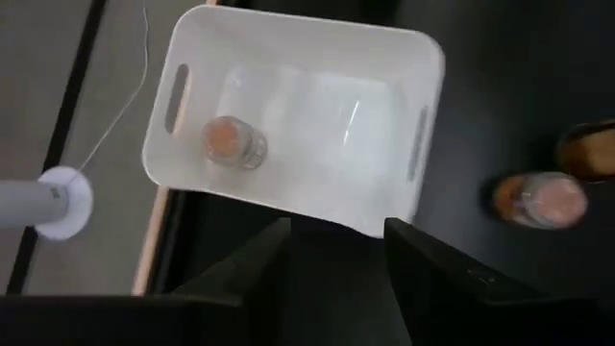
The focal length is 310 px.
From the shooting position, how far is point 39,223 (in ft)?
3.901

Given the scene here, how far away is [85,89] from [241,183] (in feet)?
4.754

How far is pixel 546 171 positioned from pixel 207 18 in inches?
11.84

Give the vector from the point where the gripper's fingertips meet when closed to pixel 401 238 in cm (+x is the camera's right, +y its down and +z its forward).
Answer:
(1.6, -0.1, -2.1)

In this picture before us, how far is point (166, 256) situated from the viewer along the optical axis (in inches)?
11.40

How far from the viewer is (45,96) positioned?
1.359m

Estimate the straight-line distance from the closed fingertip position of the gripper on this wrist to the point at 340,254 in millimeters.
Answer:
181

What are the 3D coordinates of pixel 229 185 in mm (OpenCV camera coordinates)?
(-67, 8, 258)

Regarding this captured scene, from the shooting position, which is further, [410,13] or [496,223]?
[410,13]

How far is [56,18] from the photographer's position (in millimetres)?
1378

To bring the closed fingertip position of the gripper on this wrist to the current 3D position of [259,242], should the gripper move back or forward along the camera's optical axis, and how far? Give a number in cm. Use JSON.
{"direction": "back", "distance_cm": 2.6}

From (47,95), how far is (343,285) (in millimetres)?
1667

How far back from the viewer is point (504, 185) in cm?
25.2

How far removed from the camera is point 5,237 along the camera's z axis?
1329mm

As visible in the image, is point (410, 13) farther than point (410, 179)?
Yes

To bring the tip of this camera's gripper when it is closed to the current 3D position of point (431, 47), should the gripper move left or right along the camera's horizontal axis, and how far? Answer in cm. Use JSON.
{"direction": "right", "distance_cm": 6.9}

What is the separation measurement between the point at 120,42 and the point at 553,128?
1.563m

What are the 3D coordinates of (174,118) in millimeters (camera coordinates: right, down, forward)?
(-110, -46, 250)

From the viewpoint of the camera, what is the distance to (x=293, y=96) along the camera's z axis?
291 millimetres

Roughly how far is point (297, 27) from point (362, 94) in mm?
89

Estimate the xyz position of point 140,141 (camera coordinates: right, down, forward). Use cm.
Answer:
(-69.6, -14.2, 127.1)

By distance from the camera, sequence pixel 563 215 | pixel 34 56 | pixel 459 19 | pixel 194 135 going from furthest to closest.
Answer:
pixel 34 56, pixel 459 19, pixel 194 135, pixel 563 215

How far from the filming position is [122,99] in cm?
129.9

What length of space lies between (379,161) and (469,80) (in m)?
0.109

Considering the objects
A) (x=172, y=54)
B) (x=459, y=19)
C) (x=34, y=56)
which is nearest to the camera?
(x=172, y=54)

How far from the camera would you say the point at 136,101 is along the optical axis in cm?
128.8

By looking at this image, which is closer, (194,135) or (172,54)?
(172,54)
